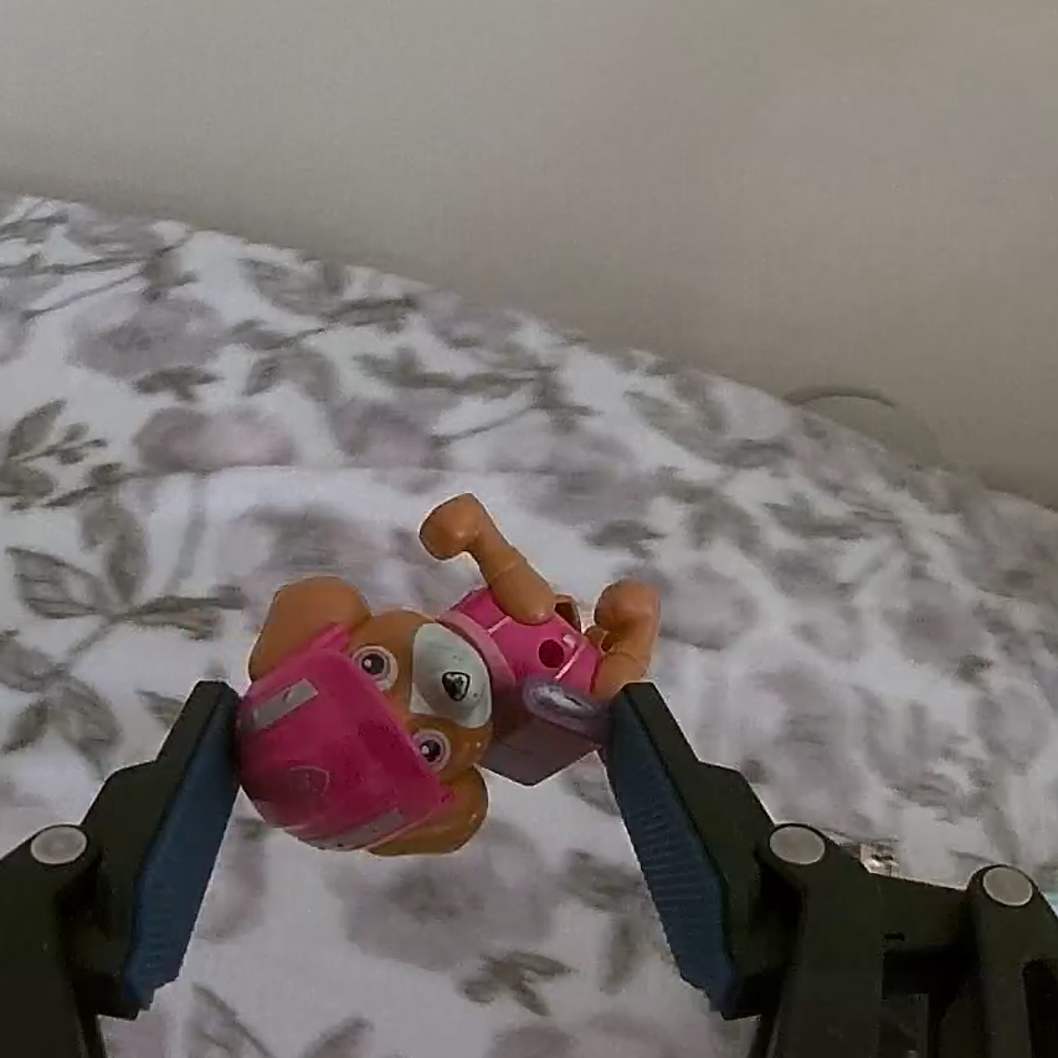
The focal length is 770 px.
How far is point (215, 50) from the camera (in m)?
0.349
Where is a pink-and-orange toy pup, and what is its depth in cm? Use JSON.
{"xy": [370, 728], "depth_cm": 10.1}
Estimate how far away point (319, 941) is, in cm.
21.0
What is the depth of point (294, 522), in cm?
29.7
